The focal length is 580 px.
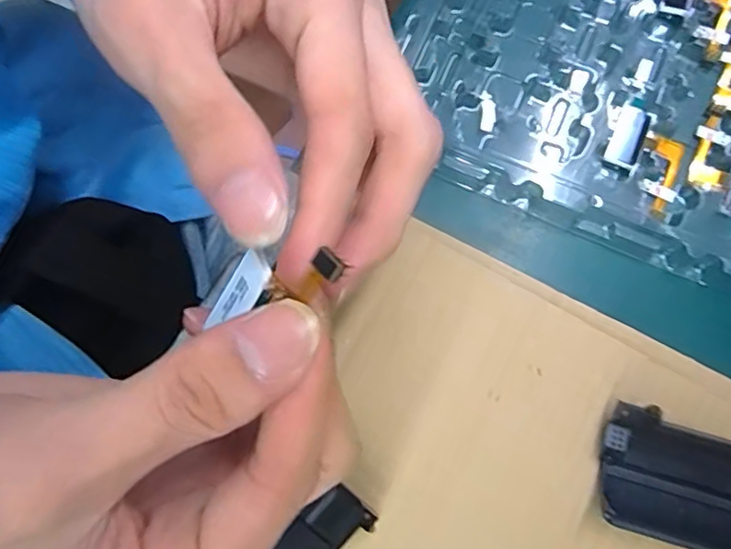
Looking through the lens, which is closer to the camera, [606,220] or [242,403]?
[242,403]

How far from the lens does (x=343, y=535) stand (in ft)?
0.752

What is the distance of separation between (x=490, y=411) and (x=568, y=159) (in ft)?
0.417

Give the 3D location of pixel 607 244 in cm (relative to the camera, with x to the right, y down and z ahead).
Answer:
(11.5, -1.5, 27.1)

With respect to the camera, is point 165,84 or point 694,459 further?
point 694,459

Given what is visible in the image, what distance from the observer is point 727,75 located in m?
0.283

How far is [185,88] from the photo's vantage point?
13.7 cm

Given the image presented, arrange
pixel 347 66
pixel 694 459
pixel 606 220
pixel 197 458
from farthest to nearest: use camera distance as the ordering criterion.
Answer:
pixel 606 220 > pixel 694 459 > pixel 197 458 > pixel 347 66

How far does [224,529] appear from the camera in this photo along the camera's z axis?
0.138m

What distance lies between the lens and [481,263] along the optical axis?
262 mm

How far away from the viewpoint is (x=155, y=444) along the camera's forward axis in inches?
4.92

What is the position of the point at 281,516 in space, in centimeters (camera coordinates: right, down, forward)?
(-1.9, 5.7, 13.9)

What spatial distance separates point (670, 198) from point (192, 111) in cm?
23.1

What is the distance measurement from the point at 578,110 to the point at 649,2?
6.6 centimetres

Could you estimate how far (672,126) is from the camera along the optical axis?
0.277 meters

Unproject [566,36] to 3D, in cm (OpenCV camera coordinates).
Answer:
(10.4, -12.2, 29.0)

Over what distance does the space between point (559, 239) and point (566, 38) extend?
0.348ft

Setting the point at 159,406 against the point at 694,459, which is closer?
the point at 159,406

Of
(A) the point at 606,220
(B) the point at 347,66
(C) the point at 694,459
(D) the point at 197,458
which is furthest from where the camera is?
(A) the point at 606,220

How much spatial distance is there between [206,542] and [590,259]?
20.9 centimetres

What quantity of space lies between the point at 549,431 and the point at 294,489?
144 mm

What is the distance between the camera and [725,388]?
0.816ft

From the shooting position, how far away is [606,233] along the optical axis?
0.269 metres
